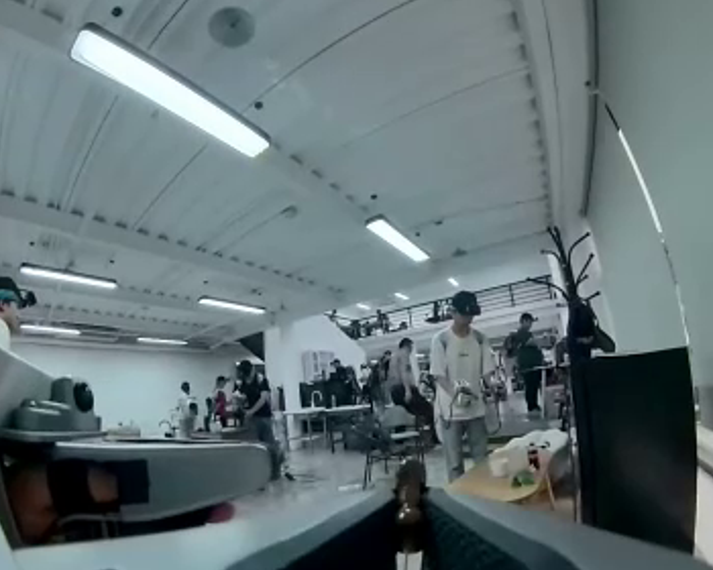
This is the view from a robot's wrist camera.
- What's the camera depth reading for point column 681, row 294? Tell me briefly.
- Roughly 0.89 m from the viewpoint.
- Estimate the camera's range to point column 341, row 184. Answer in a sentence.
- It's roughly 2.79 m from the lens.
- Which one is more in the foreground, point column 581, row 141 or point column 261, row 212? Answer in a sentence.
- Pretty sure it's point column 581, row 141.
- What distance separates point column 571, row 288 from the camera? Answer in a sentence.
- It's roughly 1.24 m from the lens.
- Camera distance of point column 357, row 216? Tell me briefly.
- Somewhere near 3.12 m.
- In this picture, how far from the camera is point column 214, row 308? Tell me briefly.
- Around 5.20 m.
